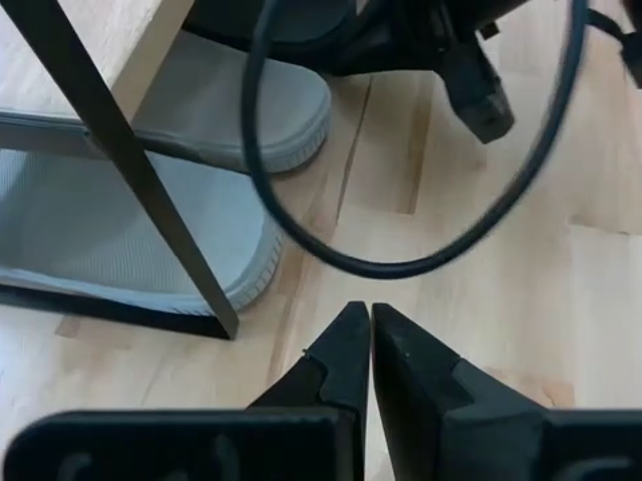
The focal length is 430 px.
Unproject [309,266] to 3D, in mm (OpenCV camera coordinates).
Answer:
(-6, 14, 225)

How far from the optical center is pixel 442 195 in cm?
24.3

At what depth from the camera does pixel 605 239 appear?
0.23 meters

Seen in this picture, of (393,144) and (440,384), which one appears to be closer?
(440,384)

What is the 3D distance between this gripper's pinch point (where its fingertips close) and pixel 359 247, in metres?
0.12

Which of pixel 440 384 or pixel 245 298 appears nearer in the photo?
pixel 440 384

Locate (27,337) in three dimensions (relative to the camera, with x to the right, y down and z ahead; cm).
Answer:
(-14.3, 4.7, 21.2)

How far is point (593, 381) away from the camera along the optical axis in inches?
7.50

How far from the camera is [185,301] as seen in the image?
0.20 metres

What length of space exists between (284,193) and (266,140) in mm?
31

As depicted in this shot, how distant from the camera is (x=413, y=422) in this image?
67 mm

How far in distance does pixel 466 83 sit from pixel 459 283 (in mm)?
96

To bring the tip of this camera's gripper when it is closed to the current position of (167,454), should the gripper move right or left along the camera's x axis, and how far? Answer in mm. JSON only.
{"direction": "left", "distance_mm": 25}

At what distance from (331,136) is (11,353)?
20.3 cm

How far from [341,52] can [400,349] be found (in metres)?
0.24

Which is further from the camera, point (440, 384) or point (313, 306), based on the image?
point (313, 306)

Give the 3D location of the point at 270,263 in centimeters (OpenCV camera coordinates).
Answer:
(-2.5, 1.2, 21.9)

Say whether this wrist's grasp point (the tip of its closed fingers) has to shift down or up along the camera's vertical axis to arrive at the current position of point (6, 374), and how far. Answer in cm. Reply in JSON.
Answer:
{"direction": "down", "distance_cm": 4.3}

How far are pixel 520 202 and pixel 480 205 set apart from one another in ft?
0.07

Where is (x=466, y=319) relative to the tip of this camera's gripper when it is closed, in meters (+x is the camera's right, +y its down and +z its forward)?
(0.058, 0.018, 0.099)

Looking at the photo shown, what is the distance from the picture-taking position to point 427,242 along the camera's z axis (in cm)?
22.9

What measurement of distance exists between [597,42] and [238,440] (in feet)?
1.23

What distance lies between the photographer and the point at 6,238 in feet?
0.77

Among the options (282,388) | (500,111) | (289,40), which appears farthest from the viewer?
(289,40)

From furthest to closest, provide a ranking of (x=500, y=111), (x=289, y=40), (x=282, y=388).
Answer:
(x=289, y=40) > (x=500, y=111) > (x=282, y=388)

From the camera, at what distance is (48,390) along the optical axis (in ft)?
0.66

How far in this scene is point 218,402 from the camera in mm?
194
